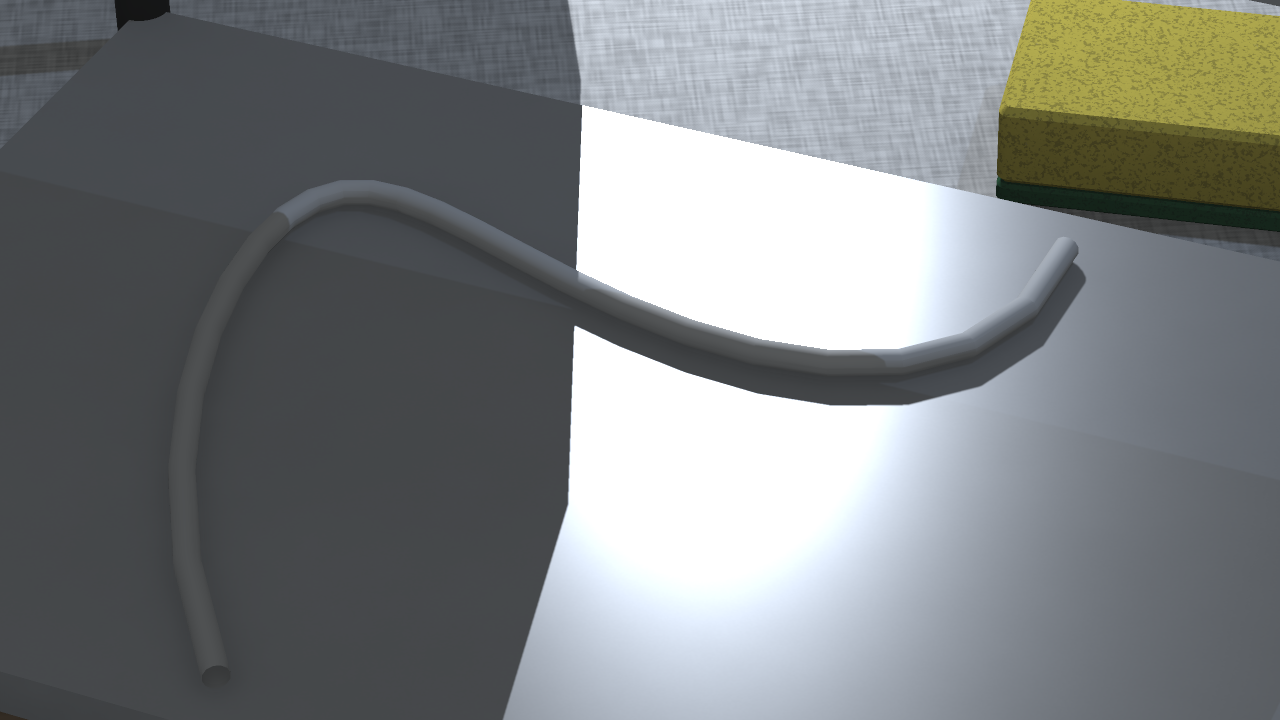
1. How far off is the spot at pixel 791,282 from whoever took this picture? Use centimeters. Number only.
113.3
2. What's the camera's distance to the spot at pixel 561,439? Use centimeters. Number only.
108.0
3. Tell me: the spot at pixel 1131,665 or the spot at pixel 398,138, which is nearer the camera?
spot at pixel 1131,665
4. Depth estimate for the spot at pixel 1228,383, please. Use centimeters. Number only.
109.4
